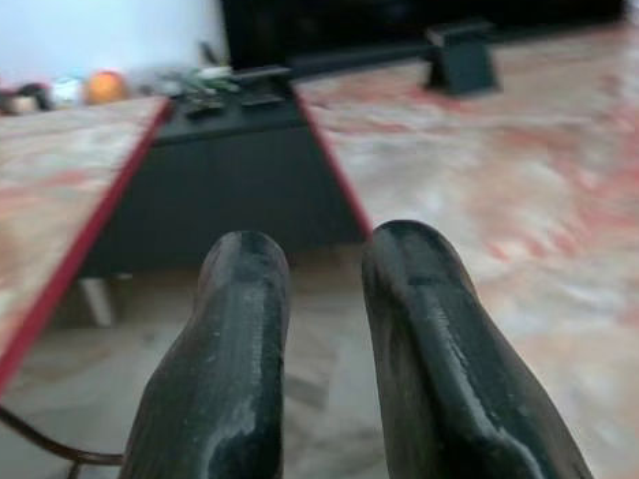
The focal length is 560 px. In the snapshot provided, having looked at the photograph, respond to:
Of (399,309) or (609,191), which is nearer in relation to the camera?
(399,309)

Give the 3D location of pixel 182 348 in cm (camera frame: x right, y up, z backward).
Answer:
(-1.7, -1.4, -6.9)

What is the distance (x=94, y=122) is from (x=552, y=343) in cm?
73.1

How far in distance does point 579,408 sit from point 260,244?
19.0 centimetres

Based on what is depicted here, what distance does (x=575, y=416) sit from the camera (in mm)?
230

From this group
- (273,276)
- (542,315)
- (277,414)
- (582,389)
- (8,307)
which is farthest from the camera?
(8,307)

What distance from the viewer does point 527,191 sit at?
0.413 metres

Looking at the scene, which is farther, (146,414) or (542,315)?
(542,315)

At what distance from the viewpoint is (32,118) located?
86.6cm

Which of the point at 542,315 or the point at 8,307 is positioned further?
the point at 8,307

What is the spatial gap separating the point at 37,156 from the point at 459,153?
51.3 cm

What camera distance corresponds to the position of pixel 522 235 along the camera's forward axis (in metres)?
0.358

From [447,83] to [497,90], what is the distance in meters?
0.064

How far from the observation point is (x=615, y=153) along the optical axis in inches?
18.02

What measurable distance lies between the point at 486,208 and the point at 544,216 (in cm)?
3.9

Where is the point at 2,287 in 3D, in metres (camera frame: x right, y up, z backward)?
(-0.223, -0.034, -0.375)

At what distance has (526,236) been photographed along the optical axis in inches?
14.01

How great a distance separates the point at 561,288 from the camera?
0.305 m

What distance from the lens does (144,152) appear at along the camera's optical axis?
70.8 centimetres

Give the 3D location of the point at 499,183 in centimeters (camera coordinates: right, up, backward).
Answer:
(13.9, 4.4, -43.4)

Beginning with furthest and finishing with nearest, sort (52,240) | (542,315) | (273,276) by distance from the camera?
1. (52,240)
2. (542,315)
3. (273,276)

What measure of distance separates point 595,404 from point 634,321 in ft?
0.209

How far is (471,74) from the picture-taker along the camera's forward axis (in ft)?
2.148
